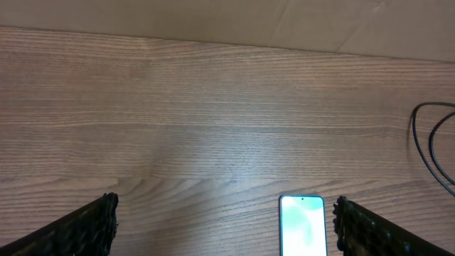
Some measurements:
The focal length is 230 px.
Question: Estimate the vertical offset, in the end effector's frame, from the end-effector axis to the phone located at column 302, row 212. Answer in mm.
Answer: Go 218 millimetres down.

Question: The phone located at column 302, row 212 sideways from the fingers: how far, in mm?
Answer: It comes to 122 millimetres right.

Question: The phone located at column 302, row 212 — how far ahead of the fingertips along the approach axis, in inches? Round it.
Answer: 8 inches.

